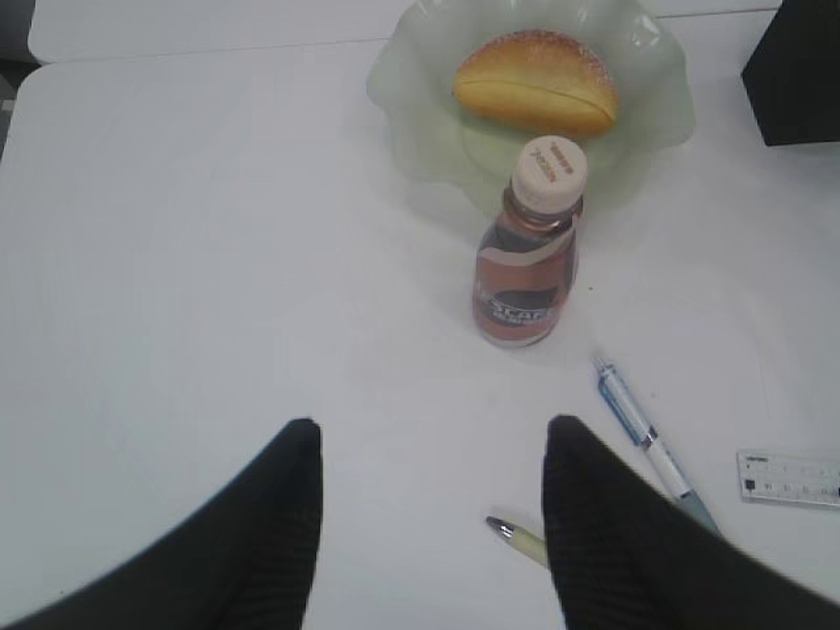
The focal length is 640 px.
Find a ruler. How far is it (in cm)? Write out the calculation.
Location: (771, 478)
Opposite edges: (786, 503), (791, 456)
Span in the image = √((791 − 786)² + (503 − 456)²) = 47 px
Actual span ≈ 2.7 cm
Depth = focal length × actual span ÷ span in the image = 640 × 2.7 ÷ 47 = 36.8 cm
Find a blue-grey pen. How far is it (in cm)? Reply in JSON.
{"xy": [613, 390], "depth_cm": 39.3}
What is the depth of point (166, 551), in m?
0.076
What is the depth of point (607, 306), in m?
0.424
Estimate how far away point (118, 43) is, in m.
0.529
